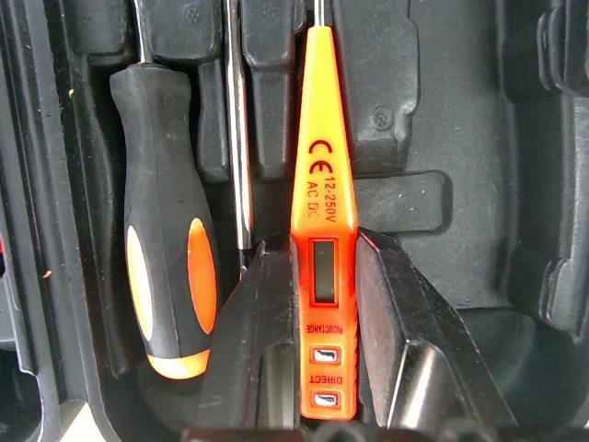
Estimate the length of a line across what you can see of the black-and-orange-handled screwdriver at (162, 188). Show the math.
Real span ~ 1.8 cm
Endpoints: (126, 193), (201, 184)
Apparent span = sqrt((201 - 126)**2 + (193 - 184)**2) = 76 px
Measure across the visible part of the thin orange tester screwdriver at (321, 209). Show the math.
Real span ~ 1.6 cm
Endpoints: (292, 209), (355, 209)
Apparent span = 355 - 292 = 63 px
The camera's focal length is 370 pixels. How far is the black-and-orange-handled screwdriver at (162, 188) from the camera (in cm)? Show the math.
Depth = focal length * real span / apparent span = 370 * 1.8 / 76 = 8.8 cm
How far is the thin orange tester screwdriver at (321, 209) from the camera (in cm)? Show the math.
Depth = focal length * real span / apparent span = 370 * 1.6 / 63 = 9.4 cm
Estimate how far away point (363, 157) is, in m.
0.09
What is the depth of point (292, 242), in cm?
9.1
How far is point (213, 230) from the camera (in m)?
0.10
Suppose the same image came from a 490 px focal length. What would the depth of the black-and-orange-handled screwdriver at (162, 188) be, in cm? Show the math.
Depth = focal length * real span / apparent span = 490 * 1.8 / 76 = 11.6 cm
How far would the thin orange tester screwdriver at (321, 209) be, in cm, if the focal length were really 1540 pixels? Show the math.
Depth = focal length * real span / apparent span = 1540 * 1.6 / 63 = 39.1 cm
